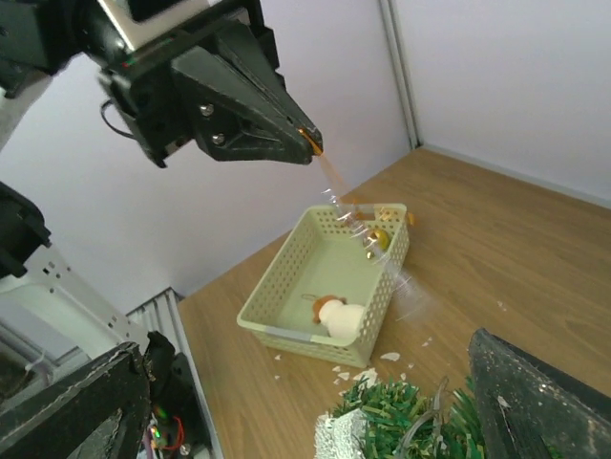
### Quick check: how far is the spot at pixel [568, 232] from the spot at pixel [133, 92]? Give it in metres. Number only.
0.654

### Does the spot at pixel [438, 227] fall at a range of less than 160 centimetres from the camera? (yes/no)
yes

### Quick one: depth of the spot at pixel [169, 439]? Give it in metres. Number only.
0.546

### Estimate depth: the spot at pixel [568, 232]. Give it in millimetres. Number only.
592

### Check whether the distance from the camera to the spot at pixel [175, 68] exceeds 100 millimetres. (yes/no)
yes

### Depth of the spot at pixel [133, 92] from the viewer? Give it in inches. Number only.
7.1

